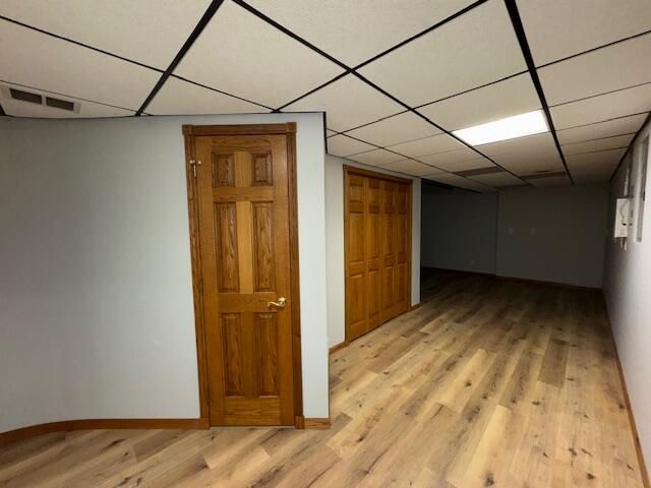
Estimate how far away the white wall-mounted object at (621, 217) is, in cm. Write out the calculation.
Endpoints: (622, 197), (621, 238)
Actual size ≈ 39.7 cm
Size in the image = √((622 − 621)² + (238 − 197)²) = 41 px
Focal length ≈ 280 px
Distance from the camera = focal length × actual size ÷ size in the image = 280 × 39.7 ÷ 41 = 271.1 cm
